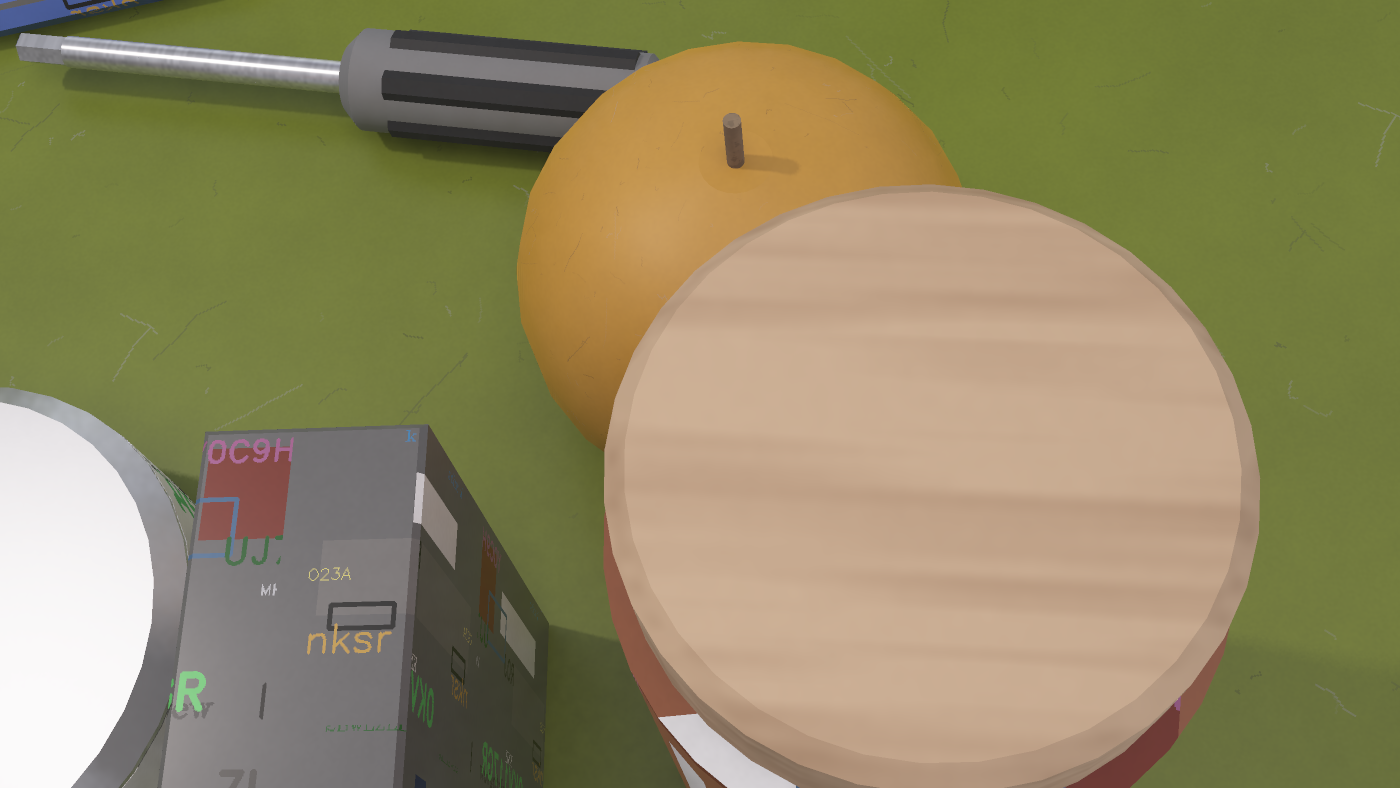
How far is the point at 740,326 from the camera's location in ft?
0.45

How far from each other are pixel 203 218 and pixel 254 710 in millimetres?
157

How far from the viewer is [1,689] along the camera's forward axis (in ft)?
0.75

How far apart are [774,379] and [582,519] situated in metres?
0.14

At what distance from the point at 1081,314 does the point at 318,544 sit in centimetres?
9.1

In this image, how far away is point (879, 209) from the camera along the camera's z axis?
0.14m

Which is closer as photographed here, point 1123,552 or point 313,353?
point 1123,552

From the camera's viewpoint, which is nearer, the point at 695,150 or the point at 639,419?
the point at 639,419

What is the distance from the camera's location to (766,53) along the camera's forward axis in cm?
23.3

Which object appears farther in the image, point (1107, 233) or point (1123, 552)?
point (1107, 233)

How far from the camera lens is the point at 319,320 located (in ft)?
0.95

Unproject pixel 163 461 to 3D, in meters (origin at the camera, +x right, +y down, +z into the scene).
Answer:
(-0.098, 0.012, 0.281)

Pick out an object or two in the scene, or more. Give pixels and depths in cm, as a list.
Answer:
- jar (926, 502): 12.8 cm

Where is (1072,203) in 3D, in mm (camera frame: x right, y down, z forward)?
(70, -36, 289)

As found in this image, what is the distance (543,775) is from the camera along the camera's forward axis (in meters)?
0.25

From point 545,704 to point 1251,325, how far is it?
0.464 ft

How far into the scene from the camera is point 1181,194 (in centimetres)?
28.8

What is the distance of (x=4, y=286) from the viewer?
299 mm
